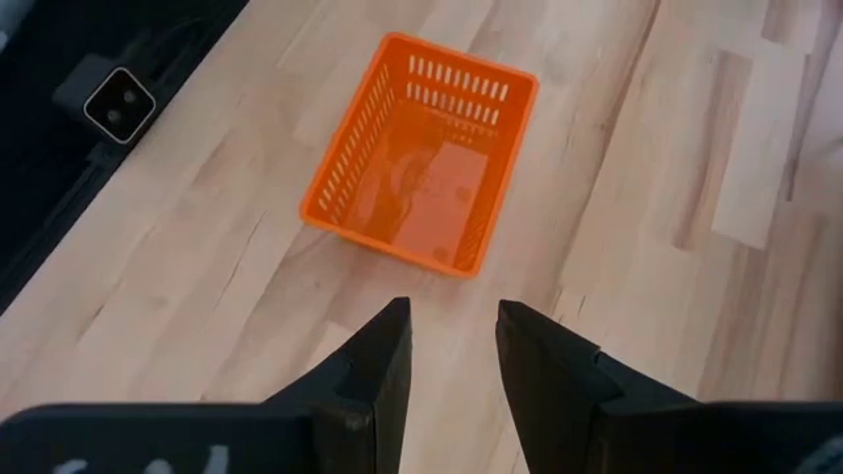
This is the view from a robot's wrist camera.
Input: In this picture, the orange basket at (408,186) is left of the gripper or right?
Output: left
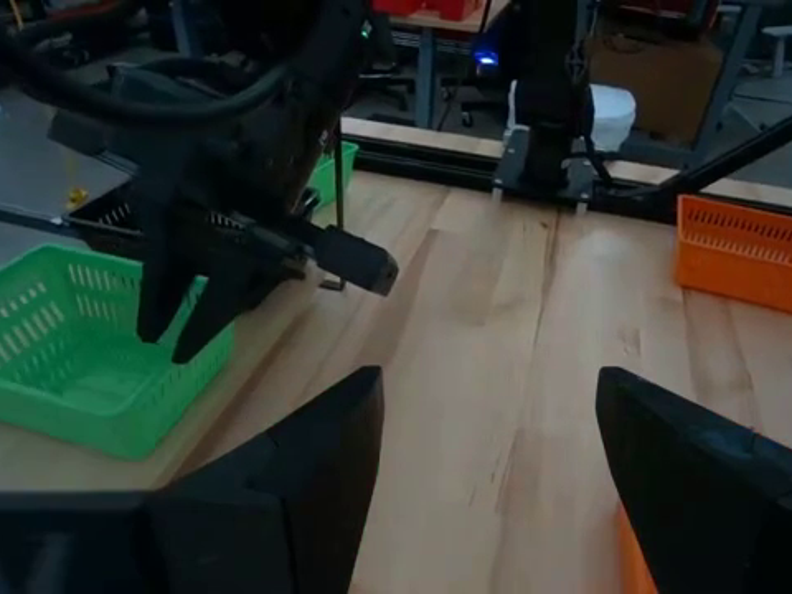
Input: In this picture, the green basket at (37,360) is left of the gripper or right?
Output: left
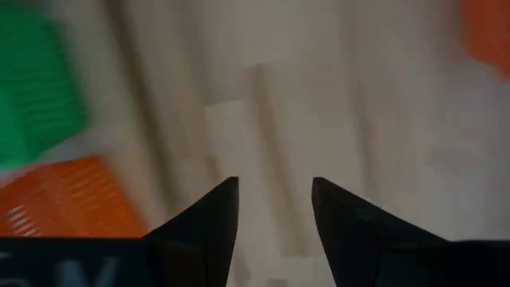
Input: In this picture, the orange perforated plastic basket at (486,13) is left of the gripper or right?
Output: right
